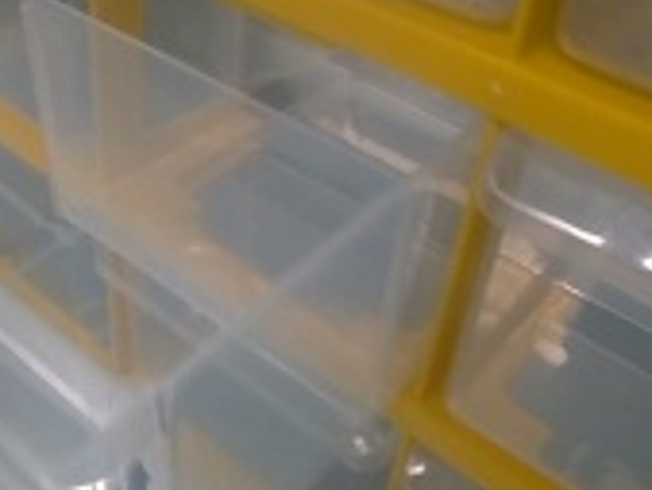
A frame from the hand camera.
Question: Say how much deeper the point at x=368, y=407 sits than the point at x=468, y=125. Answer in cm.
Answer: By about 3.0 cm.

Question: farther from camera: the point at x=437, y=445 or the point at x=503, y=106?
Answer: The farther one is the point at x=437, y=445.

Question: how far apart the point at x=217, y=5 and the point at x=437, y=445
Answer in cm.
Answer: Close to 12.6 cm.

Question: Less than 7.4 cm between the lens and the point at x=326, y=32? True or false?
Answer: False.

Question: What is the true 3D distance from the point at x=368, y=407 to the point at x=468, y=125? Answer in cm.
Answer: Estimated: 6.9 cm.

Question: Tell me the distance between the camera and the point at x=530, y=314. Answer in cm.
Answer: Roughly 18.3 cm from the viewpoint.

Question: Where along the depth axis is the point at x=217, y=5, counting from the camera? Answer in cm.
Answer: The point at x=217, y=5 sits about 21.7 cm away.

